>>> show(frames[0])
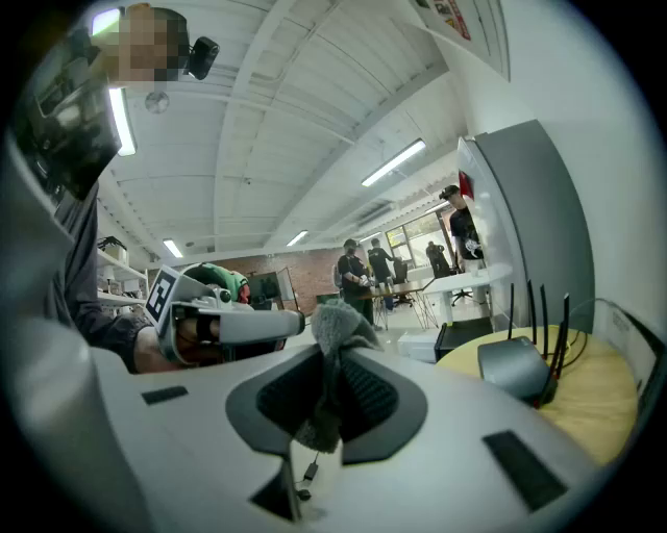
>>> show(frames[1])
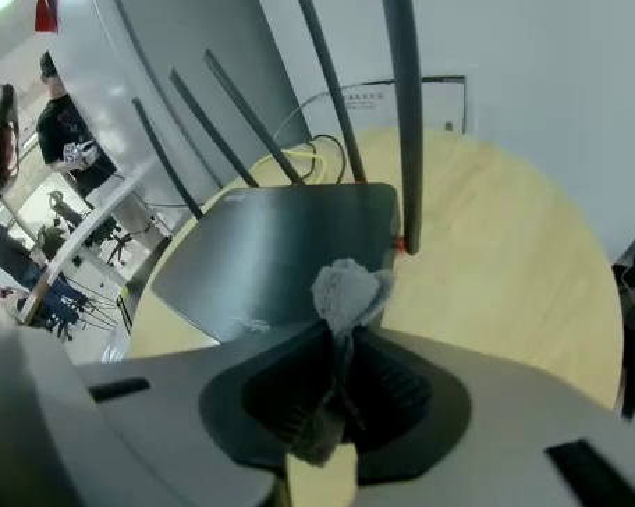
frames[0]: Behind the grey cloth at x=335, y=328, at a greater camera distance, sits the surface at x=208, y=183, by 1.90 m.
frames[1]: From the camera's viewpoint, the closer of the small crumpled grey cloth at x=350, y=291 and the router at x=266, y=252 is the small crumpled grey cloth.
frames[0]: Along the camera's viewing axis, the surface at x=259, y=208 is 3.09 m out.
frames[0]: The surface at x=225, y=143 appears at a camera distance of 1.40 m.
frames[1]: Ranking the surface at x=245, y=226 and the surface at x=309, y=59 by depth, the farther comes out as the surface at x=309, y=59.
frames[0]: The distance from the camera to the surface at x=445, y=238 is 4.12 m.
